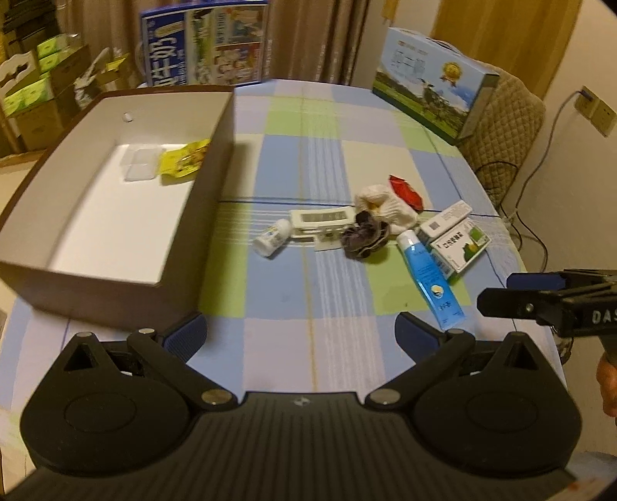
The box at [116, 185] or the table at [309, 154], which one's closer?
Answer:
the box
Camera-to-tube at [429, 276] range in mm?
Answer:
337 mm
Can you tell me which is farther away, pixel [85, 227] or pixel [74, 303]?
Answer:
pixel [85, 227]
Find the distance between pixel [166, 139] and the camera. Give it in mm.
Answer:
438 mm
